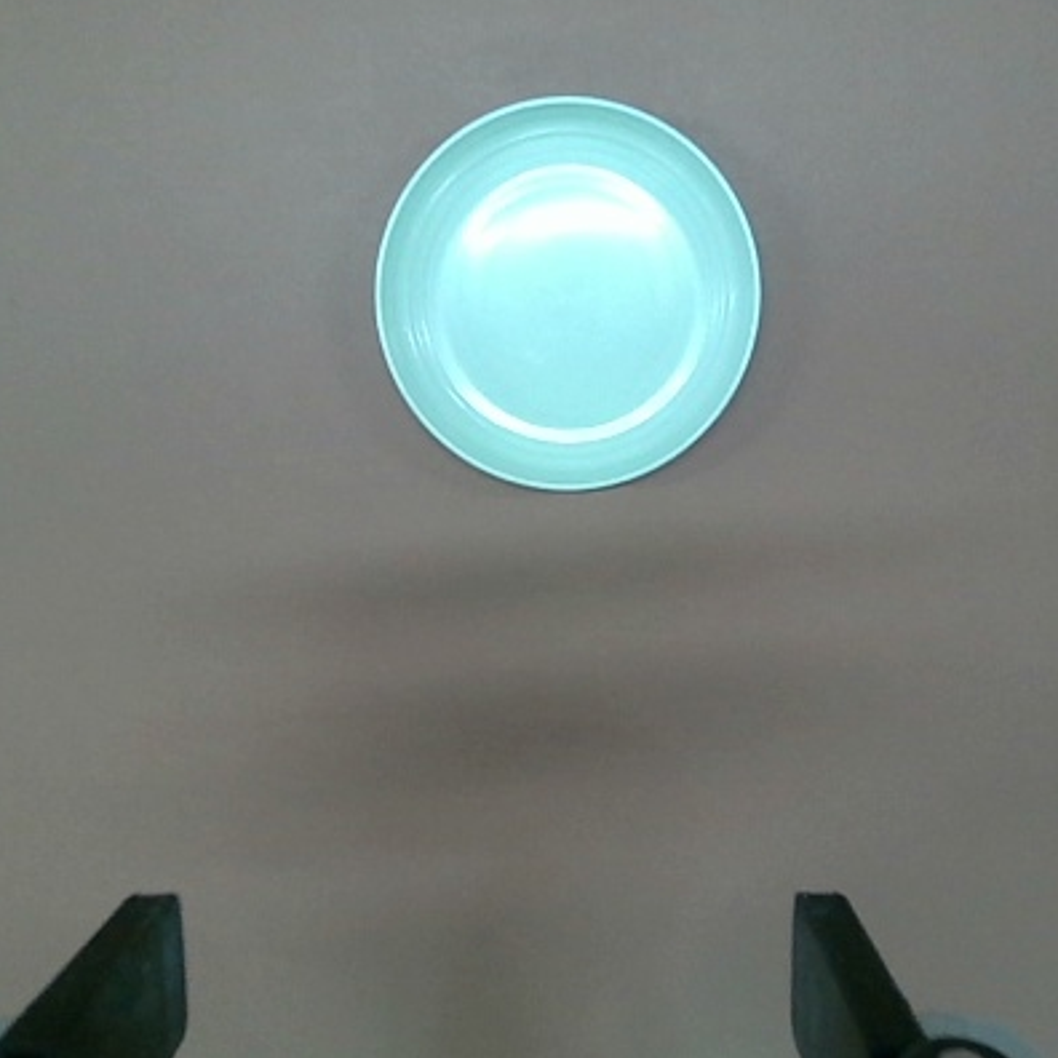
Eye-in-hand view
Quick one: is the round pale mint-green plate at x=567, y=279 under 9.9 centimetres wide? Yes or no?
no
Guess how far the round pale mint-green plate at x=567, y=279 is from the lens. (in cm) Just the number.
55.0
